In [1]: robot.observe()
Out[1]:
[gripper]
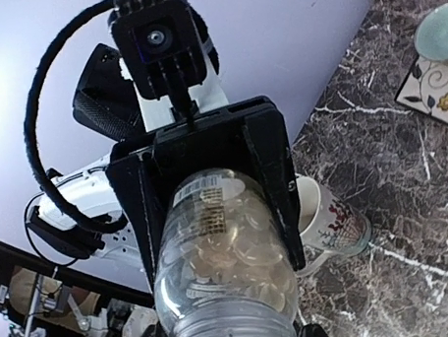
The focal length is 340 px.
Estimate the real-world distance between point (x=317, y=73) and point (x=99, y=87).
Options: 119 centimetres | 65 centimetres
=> 65 centimetres
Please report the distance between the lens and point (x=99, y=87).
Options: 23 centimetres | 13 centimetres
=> 23 centimetres
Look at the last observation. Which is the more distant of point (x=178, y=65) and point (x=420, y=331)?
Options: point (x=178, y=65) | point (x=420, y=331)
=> point (x=420, y=331)
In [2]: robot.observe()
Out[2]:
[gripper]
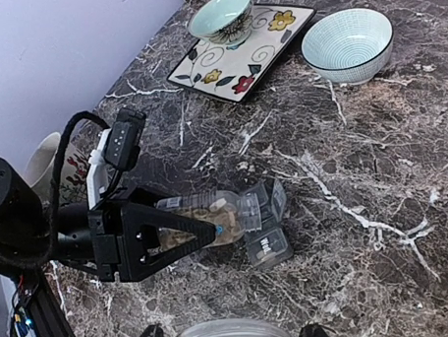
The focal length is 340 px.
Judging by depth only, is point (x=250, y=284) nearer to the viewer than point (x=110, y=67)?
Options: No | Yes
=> Yes
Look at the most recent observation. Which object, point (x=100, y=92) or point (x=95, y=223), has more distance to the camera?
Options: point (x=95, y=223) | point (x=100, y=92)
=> point (x=100, y=92)
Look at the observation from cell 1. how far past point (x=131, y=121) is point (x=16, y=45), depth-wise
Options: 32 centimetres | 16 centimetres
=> 32 centimetres
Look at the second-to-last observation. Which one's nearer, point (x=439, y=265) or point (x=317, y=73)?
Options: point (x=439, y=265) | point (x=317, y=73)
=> point (x=439, y=265)
